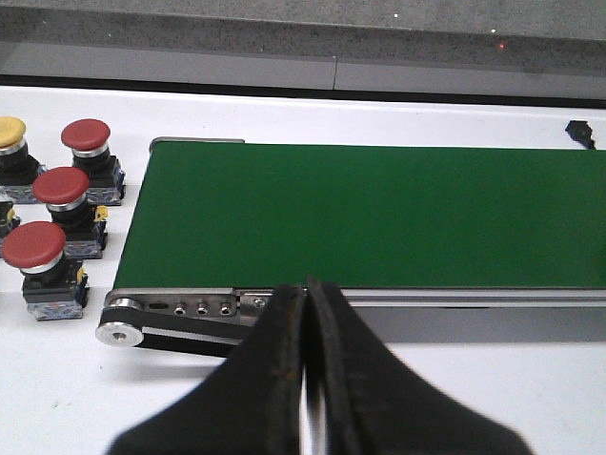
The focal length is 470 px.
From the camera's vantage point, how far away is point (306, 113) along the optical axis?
55.3cm

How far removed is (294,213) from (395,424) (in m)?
0.29

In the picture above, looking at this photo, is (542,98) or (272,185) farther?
(542,98)

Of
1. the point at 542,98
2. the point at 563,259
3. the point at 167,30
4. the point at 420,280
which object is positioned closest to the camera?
the point at 420,280

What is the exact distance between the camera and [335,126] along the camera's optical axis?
0.54m

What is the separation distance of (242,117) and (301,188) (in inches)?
8.20

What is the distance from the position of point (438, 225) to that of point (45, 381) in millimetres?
297

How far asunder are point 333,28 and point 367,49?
0.05 meters

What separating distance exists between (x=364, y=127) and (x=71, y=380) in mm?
386

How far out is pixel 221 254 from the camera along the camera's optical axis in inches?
12.60

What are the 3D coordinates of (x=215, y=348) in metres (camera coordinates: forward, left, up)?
(0.313, 0.058, -0.080)

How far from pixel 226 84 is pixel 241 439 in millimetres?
553

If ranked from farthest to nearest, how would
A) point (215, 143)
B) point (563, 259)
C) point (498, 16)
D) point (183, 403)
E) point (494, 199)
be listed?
point (498, 16), point (215, 143), point (494, 199), point (563, 259), point (183, 403)

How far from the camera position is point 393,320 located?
14.75 inches

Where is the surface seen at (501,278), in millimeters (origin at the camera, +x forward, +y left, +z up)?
(321, -135, -34)

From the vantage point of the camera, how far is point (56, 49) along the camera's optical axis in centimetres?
52.4

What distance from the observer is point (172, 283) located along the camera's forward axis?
0.30 meters

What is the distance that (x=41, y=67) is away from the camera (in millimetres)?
544

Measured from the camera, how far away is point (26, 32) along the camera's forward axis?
50.7 cm

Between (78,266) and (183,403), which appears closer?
(183,403)

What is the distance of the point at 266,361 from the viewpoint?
0.08m

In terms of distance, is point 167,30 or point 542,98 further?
point 542,98

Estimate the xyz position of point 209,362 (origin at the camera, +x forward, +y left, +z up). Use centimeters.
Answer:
(34.1, 6.7, -9.7)
